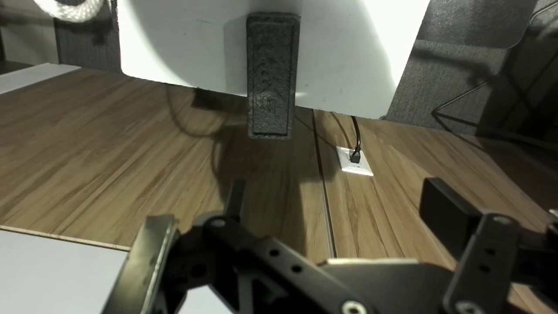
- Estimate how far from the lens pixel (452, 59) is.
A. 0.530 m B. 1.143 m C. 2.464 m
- B.
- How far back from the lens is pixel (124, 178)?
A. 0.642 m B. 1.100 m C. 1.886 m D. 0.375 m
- A.
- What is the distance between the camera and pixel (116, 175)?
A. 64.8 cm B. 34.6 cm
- A.
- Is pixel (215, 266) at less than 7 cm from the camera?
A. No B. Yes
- A.
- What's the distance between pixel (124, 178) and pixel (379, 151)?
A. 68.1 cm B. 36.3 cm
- A.
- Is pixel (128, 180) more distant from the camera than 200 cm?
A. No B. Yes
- A.
